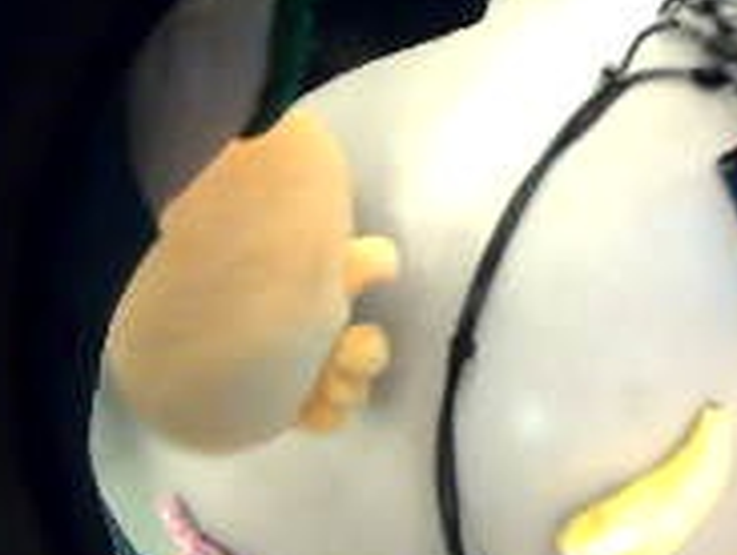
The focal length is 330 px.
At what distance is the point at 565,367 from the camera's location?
0.117m

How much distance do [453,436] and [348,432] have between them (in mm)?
49

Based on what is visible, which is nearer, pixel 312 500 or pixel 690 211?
pixel 690 211

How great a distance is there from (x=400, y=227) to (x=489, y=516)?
0.449 feet

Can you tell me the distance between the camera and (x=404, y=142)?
0.484 ft

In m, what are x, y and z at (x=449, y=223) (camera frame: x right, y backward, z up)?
(0.032, -0.136, 0.022)

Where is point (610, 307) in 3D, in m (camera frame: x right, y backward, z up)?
(0.101, -0.113, -0.011)

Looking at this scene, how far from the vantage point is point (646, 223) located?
11.0 cm

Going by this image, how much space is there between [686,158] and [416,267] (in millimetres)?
147

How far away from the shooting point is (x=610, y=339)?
11.1cm

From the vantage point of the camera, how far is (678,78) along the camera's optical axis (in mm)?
110

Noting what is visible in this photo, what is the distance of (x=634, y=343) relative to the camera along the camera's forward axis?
10.6cm

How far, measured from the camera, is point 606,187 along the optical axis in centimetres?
11.9

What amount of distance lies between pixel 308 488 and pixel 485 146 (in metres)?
0.181

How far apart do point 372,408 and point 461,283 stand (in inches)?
2.60

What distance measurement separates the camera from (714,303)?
0.091 meters

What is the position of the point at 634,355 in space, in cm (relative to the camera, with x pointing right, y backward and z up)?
(11.1, -10.5, -3.3)

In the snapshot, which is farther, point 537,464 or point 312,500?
point 312,500

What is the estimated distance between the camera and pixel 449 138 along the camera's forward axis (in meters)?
0.141

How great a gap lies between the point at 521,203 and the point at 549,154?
0.027 m
